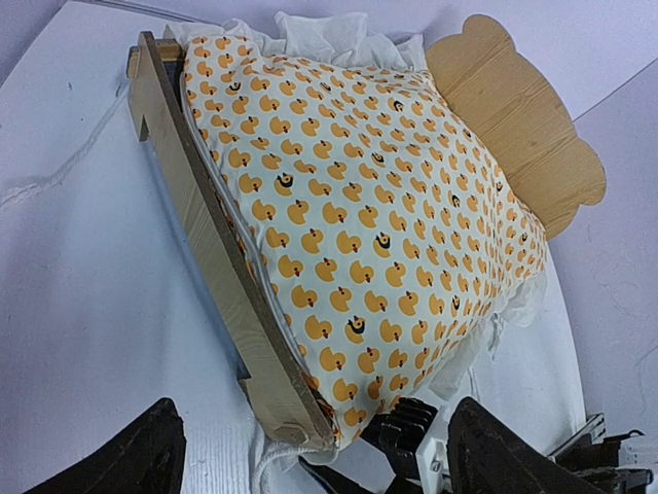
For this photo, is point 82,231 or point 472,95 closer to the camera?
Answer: Of the two, point 82,231 and point 472,95, the one nearest the camera is point 82,231.
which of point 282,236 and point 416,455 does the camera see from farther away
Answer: Given point 282,236 and point 416,455, the farther one from the lens is point 282,236.
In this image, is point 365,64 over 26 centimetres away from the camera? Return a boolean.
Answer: True
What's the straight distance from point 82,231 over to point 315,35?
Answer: In the real scene, point 82,231 and point 315,35 are separated by 36.3 centimetres, point to point.
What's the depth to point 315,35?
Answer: The estimated depth of point 315,35 from the camera is 40.9 centimetres.
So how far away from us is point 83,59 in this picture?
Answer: Point 83,59 is at a depth of 33.6 centimetres.
